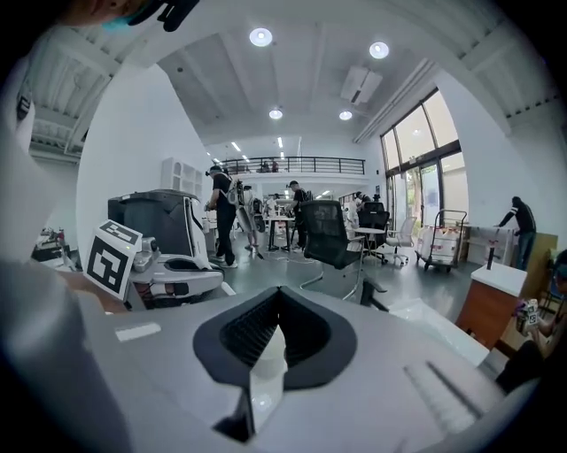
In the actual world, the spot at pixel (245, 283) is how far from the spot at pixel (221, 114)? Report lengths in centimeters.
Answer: 706.3
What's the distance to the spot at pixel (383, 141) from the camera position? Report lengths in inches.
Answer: 173.3
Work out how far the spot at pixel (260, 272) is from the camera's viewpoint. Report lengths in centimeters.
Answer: 192.5
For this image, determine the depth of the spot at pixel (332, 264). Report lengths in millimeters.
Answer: 1120
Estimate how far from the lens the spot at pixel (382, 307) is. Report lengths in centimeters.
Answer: 29.6
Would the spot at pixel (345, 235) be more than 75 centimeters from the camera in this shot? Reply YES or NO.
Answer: YES
